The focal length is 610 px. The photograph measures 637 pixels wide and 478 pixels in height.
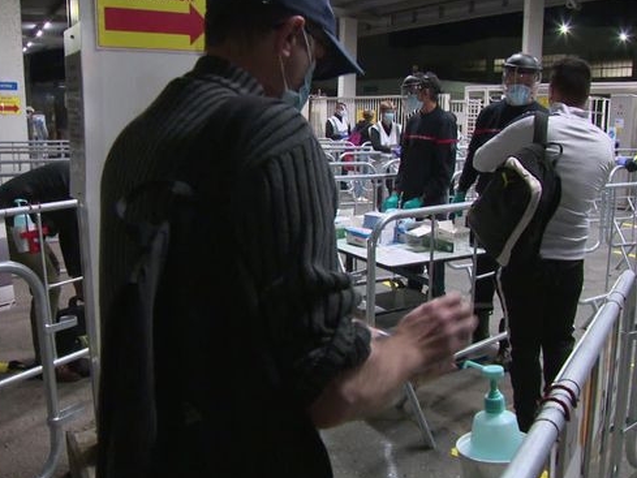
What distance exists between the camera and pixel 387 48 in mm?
32155

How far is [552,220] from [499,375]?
950mm

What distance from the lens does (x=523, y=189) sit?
2655mm

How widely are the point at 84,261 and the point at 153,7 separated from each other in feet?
3.40

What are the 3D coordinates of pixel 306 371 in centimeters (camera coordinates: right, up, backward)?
(-2, -19, -86)

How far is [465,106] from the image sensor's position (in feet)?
42.3

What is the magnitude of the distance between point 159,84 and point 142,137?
4.76ft

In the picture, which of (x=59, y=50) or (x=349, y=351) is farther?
(x=59, y=50)

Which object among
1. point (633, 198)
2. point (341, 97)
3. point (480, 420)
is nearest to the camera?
point (480, 420)

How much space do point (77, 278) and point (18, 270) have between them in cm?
152

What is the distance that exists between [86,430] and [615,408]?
229cm

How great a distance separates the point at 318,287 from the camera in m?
0.86

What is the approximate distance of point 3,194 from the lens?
155 inches

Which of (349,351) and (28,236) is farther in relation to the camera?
(28,236)

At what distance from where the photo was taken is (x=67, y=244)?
4.10 meters

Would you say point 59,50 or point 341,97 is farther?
point 59,50

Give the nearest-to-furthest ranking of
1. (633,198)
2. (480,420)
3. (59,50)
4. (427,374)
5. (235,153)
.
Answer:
(235,153) → (427,374) → (480,420) → (633,198) → (59,50)

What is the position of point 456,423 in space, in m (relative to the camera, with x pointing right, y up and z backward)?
(0.78, -1.05, -3.50)

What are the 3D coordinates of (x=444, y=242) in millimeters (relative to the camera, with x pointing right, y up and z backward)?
(809, -25, -3946)

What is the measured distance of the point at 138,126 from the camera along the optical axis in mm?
1037

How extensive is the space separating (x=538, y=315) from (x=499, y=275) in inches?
11.0

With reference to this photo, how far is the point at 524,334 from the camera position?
9.43 ft

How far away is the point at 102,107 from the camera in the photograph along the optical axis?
225 cm
